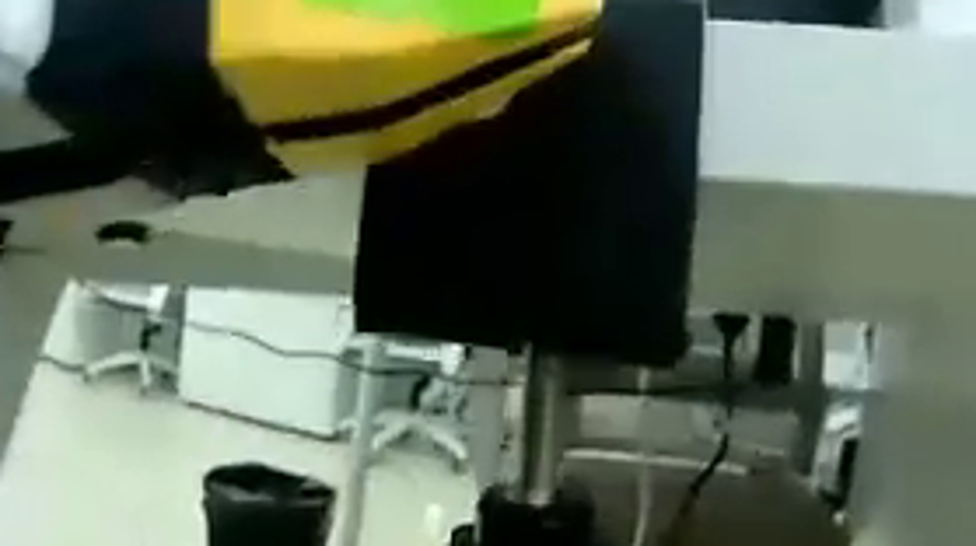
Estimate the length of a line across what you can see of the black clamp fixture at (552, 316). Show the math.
True size ≈ 4.6 cm
Edge pixels: (359, 302), (684, 327)
Apparent size = sqrt((684 - 359)^2 + (327 - 302)^2) = 326 px
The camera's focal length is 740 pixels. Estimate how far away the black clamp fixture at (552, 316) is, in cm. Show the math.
Distance = focal length * true size / apparent size = 740 * 4.6 / 326 = 10.4 cm
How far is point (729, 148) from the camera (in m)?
0.098
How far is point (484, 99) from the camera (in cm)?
9.8
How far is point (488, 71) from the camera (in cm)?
9.0
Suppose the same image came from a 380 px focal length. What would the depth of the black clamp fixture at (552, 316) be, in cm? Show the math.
Distance = focal length * true size / apparent size = 380 * 4.6 / 326 = 5.4 cm
